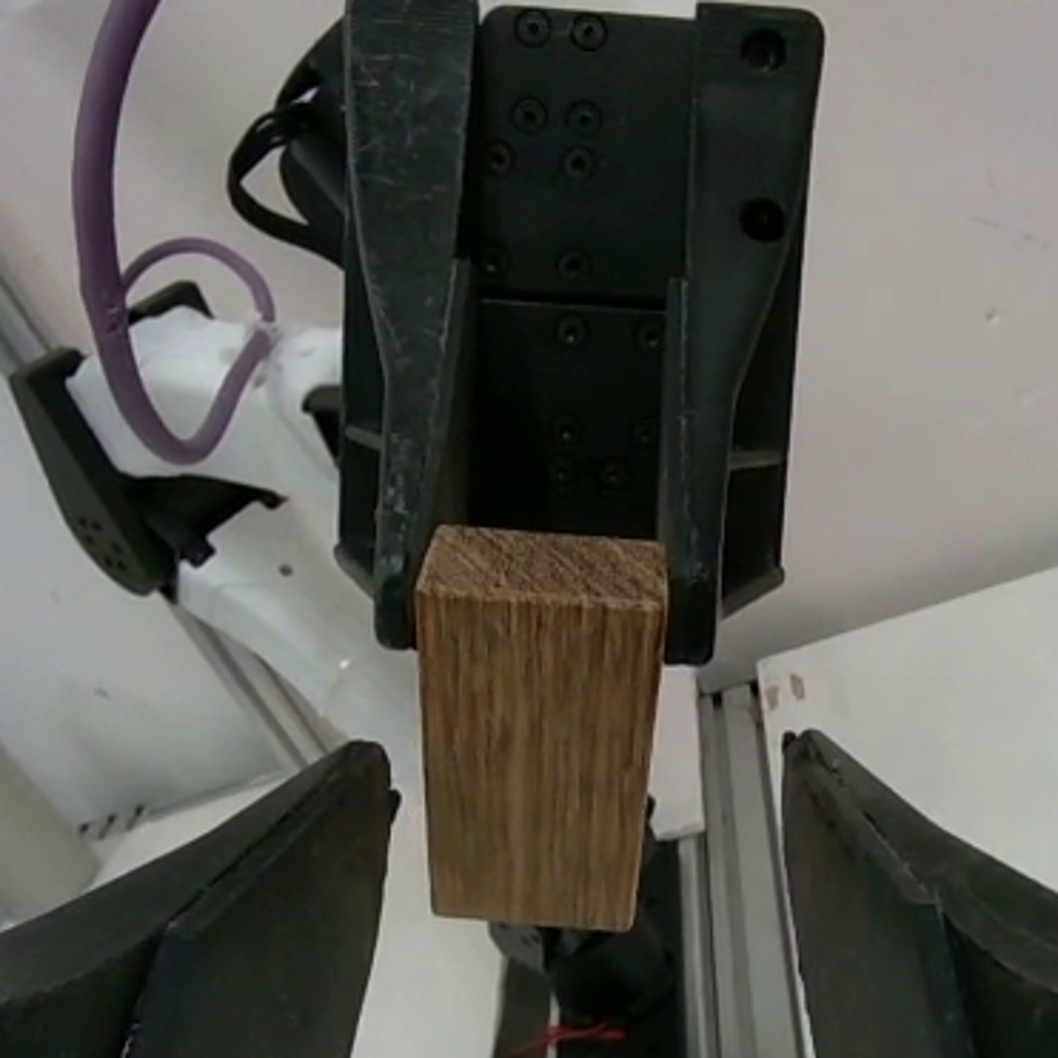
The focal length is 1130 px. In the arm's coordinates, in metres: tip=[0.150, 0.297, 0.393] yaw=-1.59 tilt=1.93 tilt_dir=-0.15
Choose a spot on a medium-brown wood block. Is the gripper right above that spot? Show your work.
Medium-brown wood block: pixel (540, 625)
Going straight down, the gripper lands at: (585, 757)
Offset right in the picture ≈ 0.002 m
Offset up in the picture ≈ -0.001 m
Picture right, in the arm's axes = (cos(yaw), sin(yaw)) = (cos(-1.59), sin(-1.59)) = (-0.019, -1.000)
Picture up, in the arm's axes = (-sin(yaw), cos(yaw)) = (1.000, -0.019)
Move = offset right × picture right + offset up × picture up = 0.002 × (-0.019, -1.000) + (-0.001) × (1.000, -0.019) = (-0.001, -0.002) m
Goal = tip + move = (0.150, 0.297) + (-0.001, -0.002) = (0.149, 0.295) m
Distance to move = √((-0.001)² + (-0.002)²) = 0.002 m
Lined up (within 0.02 m)? 0.002 < 0.02, so yes
